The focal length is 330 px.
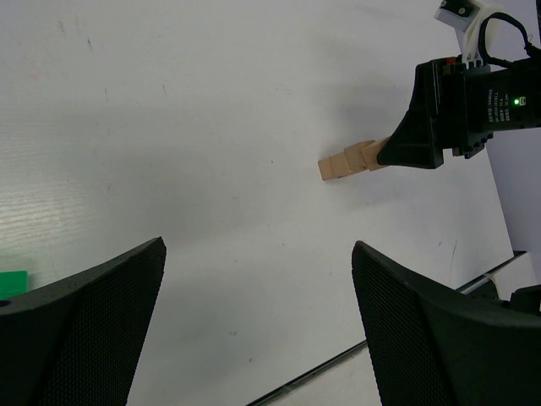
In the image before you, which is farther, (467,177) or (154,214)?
(467,177)

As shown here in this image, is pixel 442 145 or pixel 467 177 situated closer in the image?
pixel 442 145

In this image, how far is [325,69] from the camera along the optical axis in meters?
0.532

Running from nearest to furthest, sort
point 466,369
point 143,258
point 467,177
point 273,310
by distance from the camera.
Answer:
point 466,369
point 143,258
point 273,310
point 467,177

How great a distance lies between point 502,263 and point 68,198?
2.726ft

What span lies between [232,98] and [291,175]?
0.428 feet

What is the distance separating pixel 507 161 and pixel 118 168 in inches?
32.96

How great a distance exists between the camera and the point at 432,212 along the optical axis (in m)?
0.620

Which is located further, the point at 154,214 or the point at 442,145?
the point at 154,214

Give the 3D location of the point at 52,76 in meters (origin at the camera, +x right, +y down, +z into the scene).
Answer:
(-0.219, -0.130, 0.331)

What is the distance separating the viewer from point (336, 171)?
467 millimetres

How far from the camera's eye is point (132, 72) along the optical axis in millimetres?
373

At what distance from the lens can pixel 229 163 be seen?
0.418 m

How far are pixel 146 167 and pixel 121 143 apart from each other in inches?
1.41

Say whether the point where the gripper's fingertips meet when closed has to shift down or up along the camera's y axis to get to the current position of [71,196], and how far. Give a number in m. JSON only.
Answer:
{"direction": "up", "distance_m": 0.026}

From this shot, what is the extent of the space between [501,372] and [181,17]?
47.2 cm

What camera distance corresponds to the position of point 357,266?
5.44 inches

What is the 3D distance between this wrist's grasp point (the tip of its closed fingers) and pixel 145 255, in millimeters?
47

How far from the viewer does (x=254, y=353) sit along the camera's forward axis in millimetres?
396

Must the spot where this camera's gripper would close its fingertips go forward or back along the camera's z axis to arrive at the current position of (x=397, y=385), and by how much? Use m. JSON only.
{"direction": "back", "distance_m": 0.056}

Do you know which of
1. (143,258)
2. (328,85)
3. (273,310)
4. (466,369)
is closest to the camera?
(466,369)

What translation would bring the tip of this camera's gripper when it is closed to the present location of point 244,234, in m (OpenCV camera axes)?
(-0.025, 0.019, 0.265)

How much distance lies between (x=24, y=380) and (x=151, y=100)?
36.0cm

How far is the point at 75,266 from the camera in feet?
1.037

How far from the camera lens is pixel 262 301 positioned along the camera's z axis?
1.352ft

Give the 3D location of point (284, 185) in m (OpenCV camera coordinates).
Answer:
(0.021, -0.027, 0.456)

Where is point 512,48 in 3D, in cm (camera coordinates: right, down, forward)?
(54.1, -34.8, 72.8)
